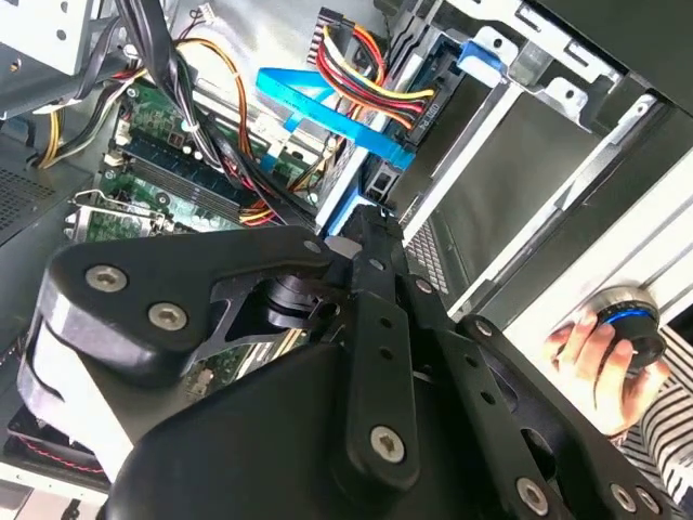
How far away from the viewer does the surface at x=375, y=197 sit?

0.198 m

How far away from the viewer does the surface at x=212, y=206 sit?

0.347 m

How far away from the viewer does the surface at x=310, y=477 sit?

0.060 m

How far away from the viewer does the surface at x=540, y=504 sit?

0.065 m

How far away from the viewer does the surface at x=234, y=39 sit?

0.301 m

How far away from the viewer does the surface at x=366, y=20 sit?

0.294 m

